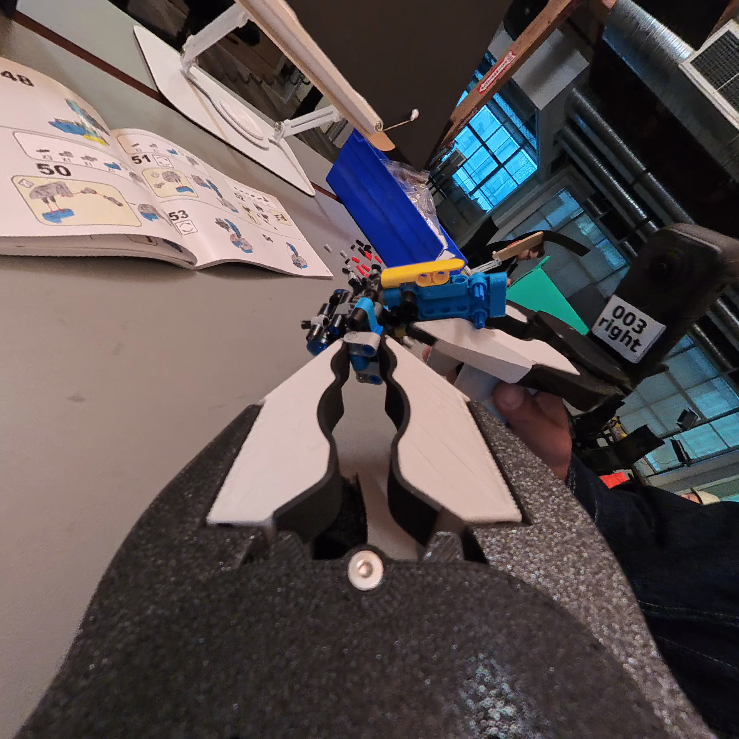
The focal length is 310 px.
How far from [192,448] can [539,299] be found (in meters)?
1.47

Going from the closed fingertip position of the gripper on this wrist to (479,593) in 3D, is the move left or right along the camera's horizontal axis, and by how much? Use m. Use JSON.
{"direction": "right", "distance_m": 0.017}

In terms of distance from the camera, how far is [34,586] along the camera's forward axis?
0.10 m

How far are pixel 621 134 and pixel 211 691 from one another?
21.003 feet

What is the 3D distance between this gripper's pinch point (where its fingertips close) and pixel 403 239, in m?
0.45

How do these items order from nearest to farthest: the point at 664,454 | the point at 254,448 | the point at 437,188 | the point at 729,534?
1. the point at 254,448
2. the point at 729,534
3. the point at 437,188
4. the point at 664,454

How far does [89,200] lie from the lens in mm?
162

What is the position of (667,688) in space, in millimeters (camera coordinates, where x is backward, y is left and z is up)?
(-43, -41, -44)

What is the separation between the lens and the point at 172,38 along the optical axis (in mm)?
1711

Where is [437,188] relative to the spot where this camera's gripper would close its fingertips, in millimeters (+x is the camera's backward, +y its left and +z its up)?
(-3786, -868, 2291)

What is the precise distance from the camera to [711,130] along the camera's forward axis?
2.48 metres

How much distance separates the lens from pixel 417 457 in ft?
0.25

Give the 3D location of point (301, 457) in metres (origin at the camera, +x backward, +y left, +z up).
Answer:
(-0.076, 0.017, -0.022)

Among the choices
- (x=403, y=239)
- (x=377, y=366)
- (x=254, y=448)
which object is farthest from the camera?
(x=403, y=239)

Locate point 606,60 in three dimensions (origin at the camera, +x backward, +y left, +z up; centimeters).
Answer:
(-385.6, -295.1, 384.2)

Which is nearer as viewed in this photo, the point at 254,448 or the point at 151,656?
the point at 151,656

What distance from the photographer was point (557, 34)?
4.15 metres

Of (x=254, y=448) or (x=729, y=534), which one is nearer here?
(x=254, y=448)

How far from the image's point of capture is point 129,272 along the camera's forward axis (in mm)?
181

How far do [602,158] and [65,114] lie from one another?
684.8 centimetres

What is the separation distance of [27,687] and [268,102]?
4233 mm

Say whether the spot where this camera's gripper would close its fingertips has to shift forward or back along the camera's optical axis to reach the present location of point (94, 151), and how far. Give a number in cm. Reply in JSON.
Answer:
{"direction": "forward", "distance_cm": 2.8}

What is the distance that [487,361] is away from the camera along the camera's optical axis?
0.502 ft

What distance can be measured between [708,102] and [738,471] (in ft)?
16.27

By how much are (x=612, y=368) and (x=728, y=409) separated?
720.4 centimetres

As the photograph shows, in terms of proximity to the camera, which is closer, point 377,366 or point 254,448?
point 254,448

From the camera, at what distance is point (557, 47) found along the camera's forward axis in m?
4.23
